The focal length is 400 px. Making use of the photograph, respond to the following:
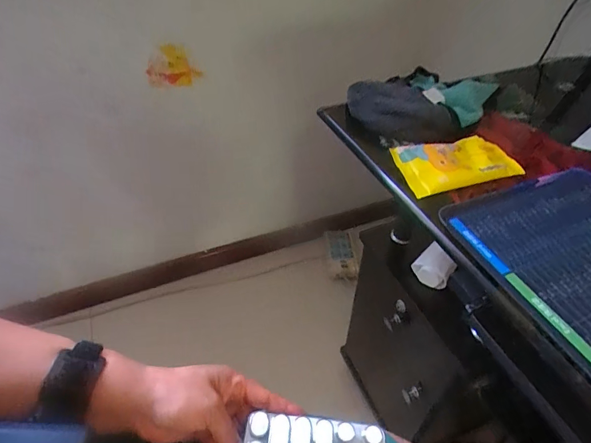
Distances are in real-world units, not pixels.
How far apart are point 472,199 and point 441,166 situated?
0.155 feet

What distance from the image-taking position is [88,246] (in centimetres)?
111.0

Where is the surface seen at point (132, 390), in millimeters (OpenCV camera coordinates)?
(-131, 137, 320)

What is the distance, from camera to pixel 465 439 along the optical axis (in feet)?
2.84

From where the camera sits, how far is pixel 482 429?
0.87 metres

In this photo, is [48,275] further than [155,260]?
No

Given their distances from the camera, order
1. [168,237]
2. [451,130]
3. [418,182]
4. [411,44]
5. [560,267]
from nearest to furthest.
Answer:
[560,267] < [418,182] < [451,130] < [411,44] < [168,237]

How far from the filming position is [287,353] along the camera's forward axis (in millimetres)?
1235

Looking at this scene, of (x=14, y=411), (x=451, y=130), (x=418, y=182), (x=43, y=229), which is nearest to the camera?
(x=14, y=411)

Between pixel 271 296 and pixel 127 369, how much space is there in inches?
35.72

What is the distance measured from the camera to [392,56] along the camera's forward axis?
0.65 meters

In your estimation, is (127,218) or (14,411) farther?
(127,218)

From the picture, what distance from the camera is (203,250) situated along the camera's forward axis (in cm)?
121.3

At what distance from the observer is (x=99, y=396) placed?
0.32 metres

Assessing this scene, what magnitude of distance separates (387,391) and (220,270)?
61.8 cm

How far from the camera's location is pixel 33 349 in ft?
1.03

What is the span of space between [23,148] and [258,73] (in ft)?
1.81

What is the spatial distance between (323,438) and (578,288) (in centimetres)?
24.9

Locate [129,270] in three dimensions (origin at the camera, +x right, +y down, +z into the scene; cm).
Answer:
(-49.6, 14.8, 118.6)

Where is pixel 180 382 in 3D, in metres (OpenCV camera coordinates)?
(-0.097, 0.136, 0.335)

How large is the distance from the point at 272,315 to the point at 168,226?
41.5 centimetres

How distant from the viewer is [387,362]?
83.2cm
